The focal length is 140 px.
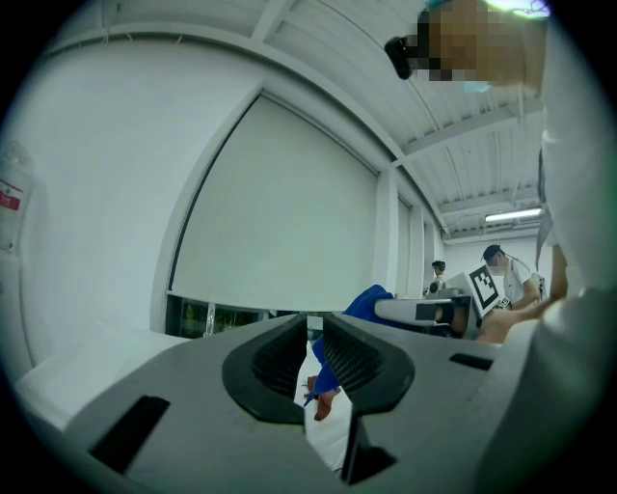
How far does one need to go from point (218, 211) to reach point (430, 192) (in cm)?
314.7

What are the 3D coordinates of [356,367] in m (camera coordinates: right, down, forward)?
(0.028, 0.074, 0.071)

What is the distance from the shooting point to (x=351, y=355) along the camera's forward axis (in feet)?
0.252

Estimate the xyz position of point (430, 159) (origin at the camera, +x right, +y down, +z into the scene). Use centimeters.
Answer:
(171.6, -123.6, 153.6)

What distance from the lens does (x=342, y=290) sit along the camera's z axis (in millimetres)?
1166

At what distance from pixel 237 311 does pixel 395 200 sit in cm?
208.9

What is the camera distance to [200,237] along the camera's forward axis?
674 millimetres

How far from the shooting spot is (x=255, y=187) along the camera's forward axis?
0.867 metres

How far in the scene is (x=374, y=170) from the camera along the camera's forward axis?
1661mm

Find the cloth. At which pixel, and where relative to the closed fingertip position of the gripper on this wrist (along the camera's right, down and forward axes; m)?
[371,298], offset (0.075, 0.017, 0.070)

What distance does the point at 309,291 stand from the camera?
1001 mm

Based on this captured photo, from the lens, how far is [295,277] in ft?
3.130

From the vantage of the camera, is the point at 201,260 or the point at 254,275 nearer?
the point at 201,260

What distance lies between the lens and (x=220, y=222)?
0.738 metres

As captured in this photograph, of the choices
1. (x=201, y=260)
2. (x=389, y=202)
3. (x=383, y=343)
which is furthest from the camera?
(x=389, y=202)

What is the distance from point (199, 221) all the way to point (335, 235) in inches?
38.23

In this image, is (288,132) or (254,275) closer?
(254,275)

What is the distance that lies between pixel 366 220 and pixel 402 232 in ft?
3.350
